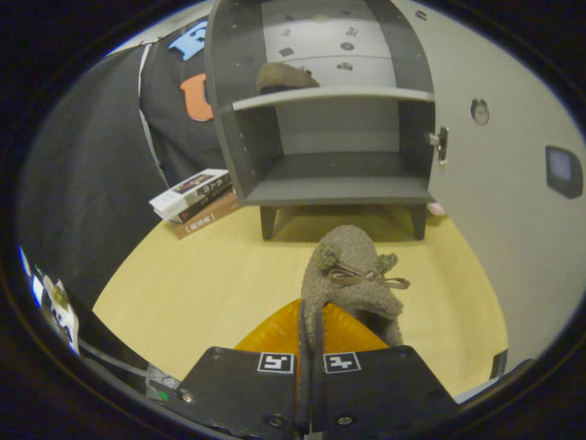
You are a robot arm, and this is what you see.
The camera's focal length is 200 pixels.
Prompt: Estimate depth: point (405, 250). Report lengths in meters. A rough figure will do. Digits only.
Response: 0.36

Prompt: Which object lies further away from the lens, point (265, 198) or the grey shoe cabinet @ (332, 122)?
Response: grey shoe cabinet @ (332, 122)

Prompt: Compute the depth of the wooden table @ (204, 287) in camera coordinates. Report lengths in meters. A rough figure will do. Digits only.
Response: 0.35

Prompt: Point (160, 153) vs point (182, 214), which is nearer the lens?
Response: point (182, 214)

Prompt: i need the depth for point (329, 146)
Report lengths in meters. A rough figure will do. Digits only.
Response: 0.55

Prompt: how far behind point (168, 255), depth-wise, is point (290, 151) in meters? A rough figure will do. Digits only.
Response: 0.12

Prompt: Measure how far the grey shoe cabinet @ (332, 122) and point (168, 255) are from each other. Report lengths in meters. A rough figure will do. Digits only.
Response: 0.62

